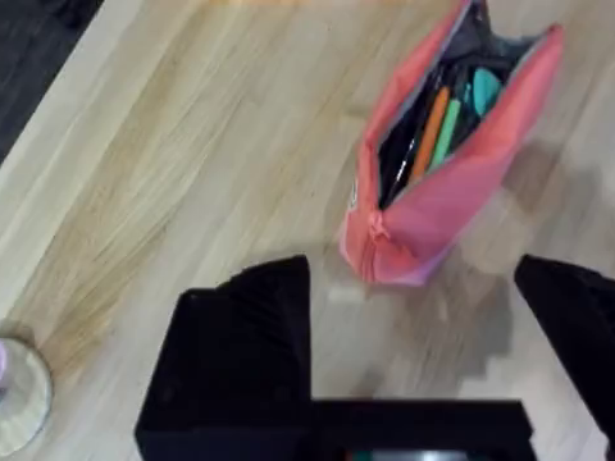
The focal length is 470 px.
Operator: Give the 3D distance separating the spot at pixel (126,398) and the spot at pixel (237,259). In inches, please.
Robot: ~6.0 inches
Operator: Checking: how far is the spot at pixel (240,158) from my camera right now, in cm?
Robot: Looks like 42.4 centimetres.
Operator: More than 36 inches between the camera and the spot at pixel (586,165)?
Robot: no
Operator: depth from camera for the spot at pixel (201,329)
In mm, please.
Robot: Its depth is about 146 millimetres.
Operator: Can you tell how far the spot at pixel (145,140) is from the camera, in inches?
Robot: I'd estimate 17.2 inches.
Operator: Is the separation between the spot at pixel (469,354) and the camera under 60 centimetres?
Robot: yes
